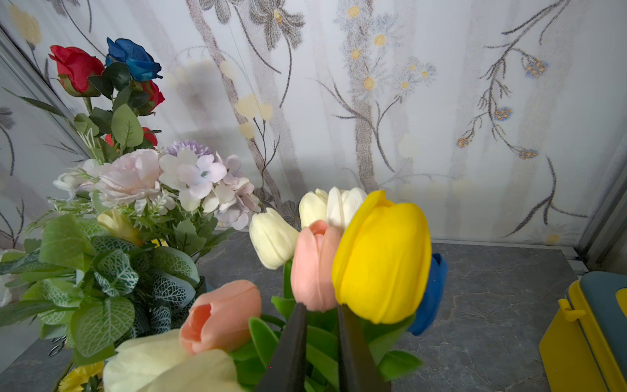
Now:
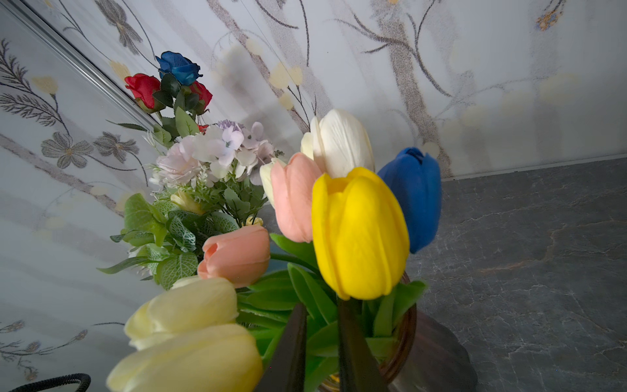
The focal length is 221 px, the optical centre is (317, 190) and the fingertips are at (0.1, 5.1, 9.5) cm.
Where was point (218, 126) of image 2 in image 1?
[190, 148]
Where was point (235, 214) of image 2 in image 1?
[180, 249]
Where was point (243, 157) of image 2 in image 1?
[220, 193]
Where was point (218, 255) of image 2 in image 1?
[215, 320]
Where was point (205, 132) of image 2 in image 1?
[174, 150]
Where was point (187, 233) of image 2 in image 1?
[126, 272]
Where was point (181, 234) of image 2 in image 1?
[116, 273]
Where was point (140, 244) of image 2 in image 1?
[37, 279]
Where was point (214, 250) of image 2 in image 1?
[208, 312]
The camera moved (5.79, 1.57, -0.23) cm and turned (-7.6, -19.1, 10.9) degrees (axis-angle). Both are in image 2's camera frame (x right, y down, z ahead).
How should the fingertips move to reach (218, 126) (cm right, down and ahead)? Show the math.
In image 1: (190, 148)
Lens distortion: small
With the camera's turn undone = (190, 148) rotated by (7.6, 19.1, -10.9) degrees = (265, 140)
Disparity in x = 265 − 218 = 47 px
Pixels from centre = 265 − 317 = -52 px
Depth = (focal length × move right − pixels from centre × move ahead) ÷ disparity = (221 × 5.79 − (-52) × (-0.23)) ÷ 47 = (1279.59 − 11.96) ÷ 47 = 1267.63 ÷ 47 = 27.0 cm
Right of the camera ≈ -12.2 cm
Down from the camera ≈ -7.3 cm
From the fingertips = (right, down, depth) − fingertips = (-12.2, -7.3, 27.0) − (0.1, 5.1, 9.5) = (-12.3, -12.4, 17.5) cm
Between the fingers? no
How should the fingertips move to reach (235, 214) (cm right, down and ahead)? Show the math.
In image 1: (180, 249)
Lens distortion: small
With the camera's turn undone = (180, 249) rotated by (7.6, 19.1, -10.9) degrees = (278, 228)
Disparity in x = 278 − 235 = 43 px
Pixels from centre = 278 − 317 = -39 px
Depth = (focal length × move right − pixels from centre × move ahead) ÷ disparity = (221 × 5.79 − (-39) × (-0.23)) ÷ 43 = (1279.59 − 8.97) ÷ 43 = 1270.62 ÷ 43 = 29.5 cm
Right of the camera ≈ -11.1 cm
Down from the camera ≈ 3.0 cm
From the fingertips = (right, down, depth) − fingertips = (-11.1, 3.0, 29.5) − (0.1, 5.1, 9.5) = (-11.2, -2.1, 20.0) cm
Between the fingers? no
